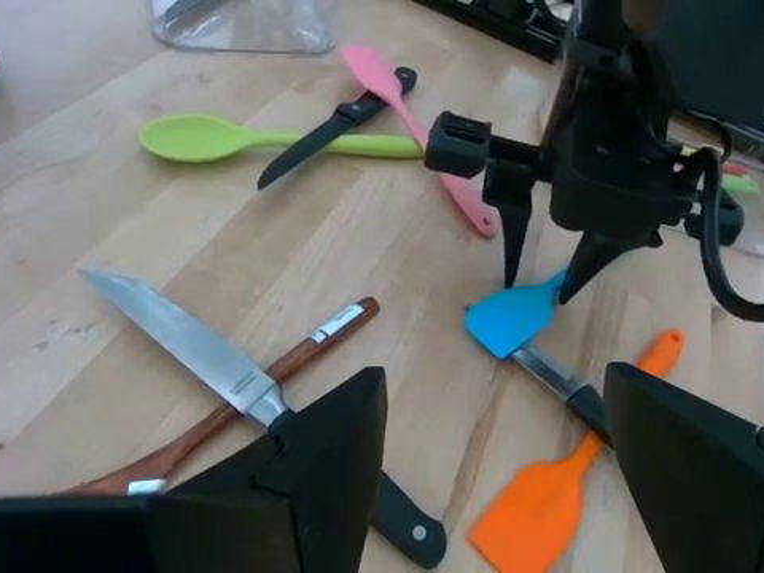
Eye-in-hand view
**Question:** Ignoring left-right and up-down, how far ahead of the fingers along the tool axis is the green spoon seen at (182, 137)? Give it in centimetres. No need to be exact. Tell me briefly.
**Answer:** 25 centimetres more.

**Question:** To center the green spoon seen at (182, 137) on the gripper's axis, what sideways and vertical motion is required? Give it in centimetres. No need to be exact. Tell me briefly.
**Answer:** You'd move 18 centimetres left and 4 centimetres up.

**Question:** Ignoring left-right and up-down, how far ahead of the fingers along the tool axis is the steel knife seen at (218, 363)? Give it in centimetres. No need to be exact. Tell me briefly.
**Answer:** 12 centimetres more.

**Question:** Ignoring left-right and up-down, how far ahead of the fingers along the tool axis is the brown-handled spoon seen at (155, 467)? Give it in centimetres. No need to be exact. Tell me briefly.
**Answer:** 9 centimetres more.

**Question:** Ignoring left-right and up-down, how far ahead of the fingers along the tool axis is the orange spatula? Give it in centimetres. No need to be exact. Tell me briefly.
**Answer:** 10 centimetres more.

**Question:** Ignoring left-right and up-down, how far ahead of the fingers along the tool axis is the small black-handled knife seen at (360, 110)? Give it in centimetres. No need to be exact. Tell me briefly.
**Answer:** 32 centimetres more.

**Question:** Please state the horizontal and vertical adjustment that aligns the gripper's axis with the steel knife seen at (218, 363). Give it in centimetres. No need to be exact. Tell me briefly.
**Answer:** You'd move 12 centimetres left and 6 centimetres down.

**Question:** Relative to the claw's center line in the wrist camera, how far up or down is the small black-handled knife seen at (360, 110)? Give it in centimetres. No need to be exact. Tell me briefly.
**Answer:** It's 5 centimetres up.

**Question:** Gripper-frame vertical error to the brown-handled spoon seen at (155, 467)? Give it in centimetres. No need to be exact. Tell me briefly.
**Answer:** Move 9 centimetres down.

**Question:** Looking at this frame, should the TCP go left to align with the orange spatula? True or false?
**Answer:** False.

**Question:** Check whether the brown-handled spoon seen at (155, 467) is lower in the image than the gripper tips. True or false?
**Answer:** True.

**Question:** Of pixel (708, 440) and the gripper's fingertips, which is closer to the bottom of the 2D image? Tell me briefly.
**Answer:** Pixel (708, 440) is closer to the bottom edge than the gripper's fingertips.

